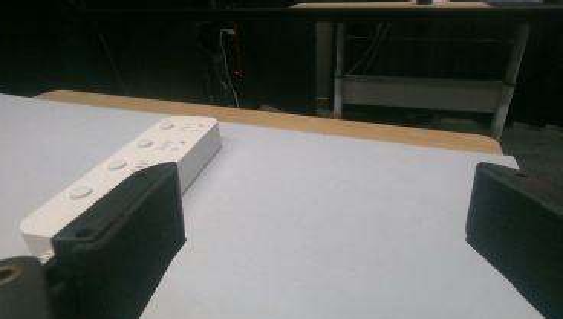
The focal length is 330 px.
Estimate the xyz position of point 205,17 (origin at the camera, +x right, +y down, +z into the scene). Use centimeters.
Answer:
(-26.6, -50.2, 116.7)

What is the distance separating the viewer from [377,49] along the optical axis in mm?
2041

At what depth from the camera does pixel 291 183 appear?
0.311 metres

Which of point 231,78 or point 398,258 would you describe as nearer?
point 398,258

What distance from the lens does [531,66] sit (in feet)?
6.537

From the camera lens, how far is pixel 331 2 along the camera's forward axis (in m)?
1.338

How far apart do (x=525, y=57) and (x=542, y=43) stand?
0.104 metres

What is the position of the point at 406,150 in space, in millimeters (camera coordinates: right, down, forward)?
(137, -10, 363)

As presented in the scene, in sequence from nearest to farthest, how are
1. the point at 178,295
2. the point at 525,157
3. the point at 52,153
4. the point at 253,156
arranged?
the point at 178,295 → the point at 253,156 → the point at 52,153 → the point at 525,157

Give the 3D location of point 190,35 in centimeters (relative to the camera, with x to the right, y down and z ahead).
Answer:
(-43.8, -59.8, 159.8)

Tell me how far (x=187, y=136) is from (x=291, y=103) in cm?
186.4

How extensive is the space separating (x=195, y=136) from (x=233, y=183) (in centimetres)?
6.7

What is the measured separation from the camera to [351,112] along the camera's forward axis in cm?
208.3

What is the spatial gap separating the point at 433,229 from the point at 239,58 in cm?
208.3

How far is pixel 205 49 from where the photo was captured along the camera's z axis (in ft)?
6.179

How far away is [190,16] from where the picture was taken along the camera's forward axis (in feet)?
3.872

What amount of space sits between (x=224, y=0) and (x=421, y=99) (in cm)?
132.2

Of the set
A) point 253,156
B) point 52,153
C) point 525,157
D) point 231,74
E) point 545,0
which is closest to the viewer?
point 253,156

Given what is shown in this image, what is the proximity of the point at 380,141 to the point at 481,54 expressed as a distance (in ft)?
6.148

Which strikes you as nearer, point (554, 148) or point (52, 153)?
point (52, 153)

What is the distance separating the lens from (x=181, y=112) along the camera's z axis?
1.812 ft

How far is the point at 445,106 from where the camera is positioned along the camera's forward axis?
5.589 feet

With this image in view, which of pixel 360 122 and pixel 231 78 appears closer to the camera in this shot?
pixel 360 122
